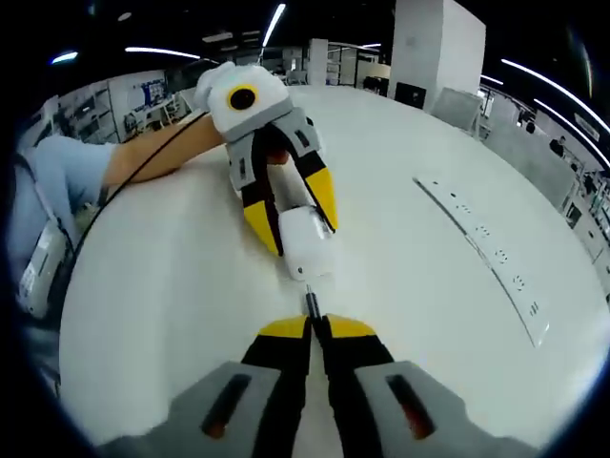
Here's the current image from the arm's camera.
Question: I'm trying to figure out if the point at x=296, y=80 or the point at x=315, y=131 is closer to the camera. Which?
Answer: point at x=315, y=131

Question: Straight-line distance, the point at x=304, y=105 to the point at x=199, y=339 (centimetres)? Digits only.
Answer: 79

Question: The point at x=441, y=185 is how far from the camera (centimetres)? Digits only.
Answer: 27

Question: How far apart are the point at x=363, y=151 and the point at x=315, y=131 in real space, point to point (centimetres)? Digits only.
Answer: 20

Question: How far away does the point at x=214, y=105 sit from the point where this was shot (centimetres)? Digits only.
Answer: 14

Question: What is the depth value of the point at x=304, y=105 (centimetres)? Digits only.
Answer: 67

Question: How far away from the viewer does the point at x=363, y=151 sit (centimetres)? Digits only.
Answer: 34

